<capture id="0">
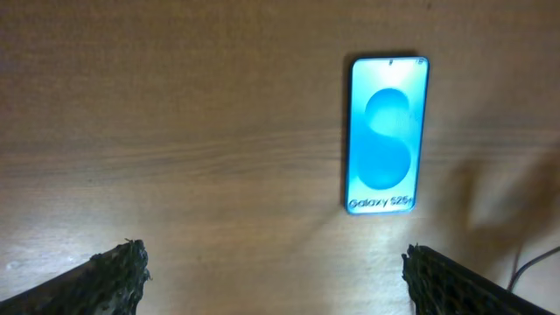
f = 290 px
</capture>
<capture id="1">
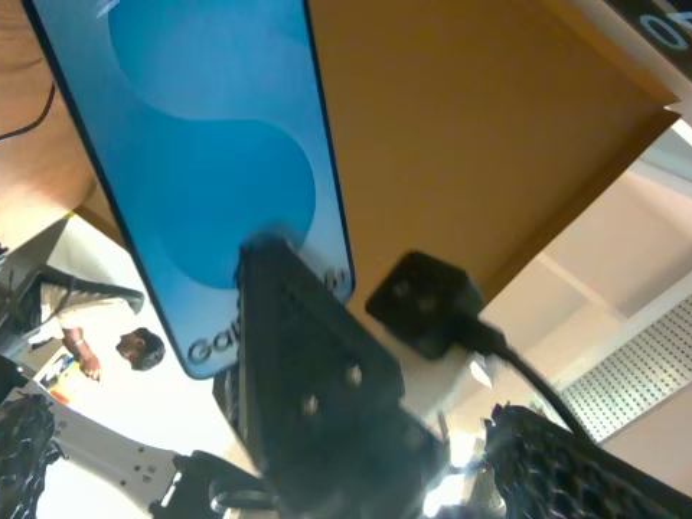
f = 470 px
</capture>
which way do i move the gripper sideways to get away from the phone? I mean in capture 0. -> left
